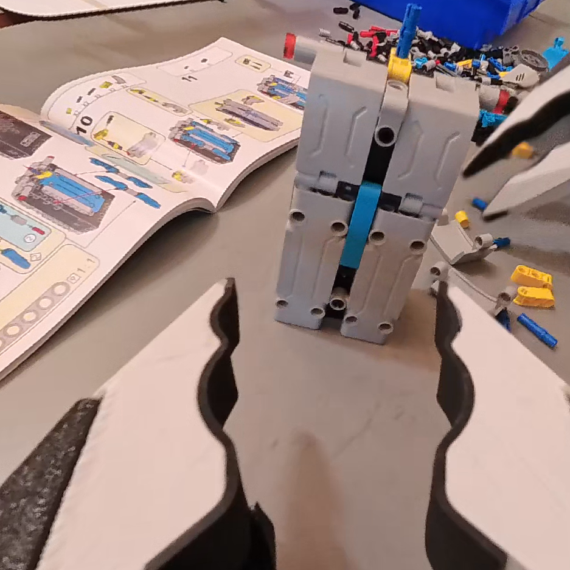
**Question:** What's the depth to pixel (x=275, y=77)? (in cm)
**Answer:** approximately 39.9 centimeters

**Question:** what is distance of the grey brick model at (x=371, y=190) to the camera
(in cm)
**Answer:** approximately 17.9 centimeters

**Question:** Is pixel (x=485, y=506) at less than 3 centimeters from the camera? Write 1 for yes and 0 for no.
**Answer:** 0

**Question:** depth of pixel (x=516, y=78) relative to pixel (x=524, y=358), how much more
(in cm)
**Answer:** approximately 36.2 centimeters

**Question:** Which is nearer to the camera, would you say: pixel (x=296, y=191) or pixel (x=463, y=489)?
**Answer:** pixel (x=463, y=489)

**Question:** Checking: how far is pixel (x=420, y=348) from my camera right now? (in cm)
**Answer:** approximately 23.1 centimeters

**Question:** Find the distance between pixel (x=485, y=506) and pixel (x=516, y=78). (in cm)
**Answer:** approximately 49.0 centimeters

**Question:** how far between pixel (x=296, y=191) and the grey brick model at (x=371, y=190)
(in cm)
**Answer:** approximately 2.8 centimeters

